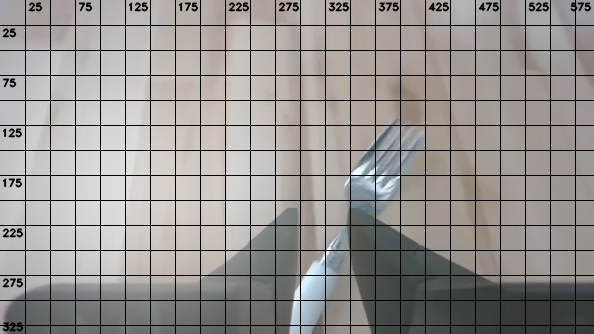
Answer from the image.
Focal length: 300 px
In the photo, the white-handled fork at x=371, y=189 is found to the right of the gripper.
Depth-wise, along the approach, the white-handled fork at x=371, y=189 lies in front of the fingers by 4.9 centimetres.
